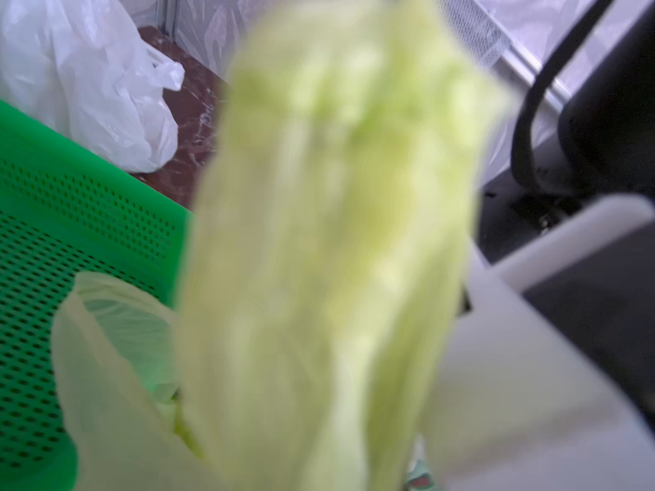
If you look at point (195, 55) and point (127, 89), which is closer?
point (127, 89)

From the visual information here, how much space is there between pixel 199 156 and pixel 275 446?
50.8cm

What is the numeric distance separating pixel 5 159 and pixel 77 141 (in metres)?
0.077

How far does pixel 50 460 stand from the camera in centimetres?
22.8

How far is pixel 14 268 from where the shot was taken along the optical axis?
276 millimetres

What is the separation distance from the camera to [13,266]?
27.6 centimetres

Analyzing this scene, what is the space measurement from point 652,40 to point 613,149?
0.092 ft

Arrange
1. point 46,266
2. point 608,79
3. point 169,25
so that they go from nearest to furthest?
point 608,79 → point 46,266 → point 169,25

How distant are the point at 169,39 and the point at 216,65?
0.106 metres

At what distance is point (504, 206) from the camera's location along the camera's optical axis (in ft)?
0.414

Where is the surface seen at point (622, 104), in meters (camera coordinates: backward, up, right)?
(-0.085, 0.041, 0.091)

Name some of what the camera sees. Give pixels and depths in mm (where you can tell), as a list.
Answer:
- white bag (76, 85): 263 mm
- empty green mesh basket (21, 255)

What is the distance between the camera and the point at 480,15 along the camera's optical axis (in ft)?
1.570

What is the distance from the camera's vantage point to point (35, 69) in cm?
26.0

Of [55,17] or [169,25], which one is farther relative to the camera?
[169,25]

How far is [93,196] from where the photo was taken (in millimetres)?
292

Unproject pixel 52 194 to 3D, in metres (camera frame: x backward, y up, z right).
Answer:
(-0.296, 0.051, -0.297)

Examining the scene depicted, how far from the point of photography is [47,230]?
0.307m
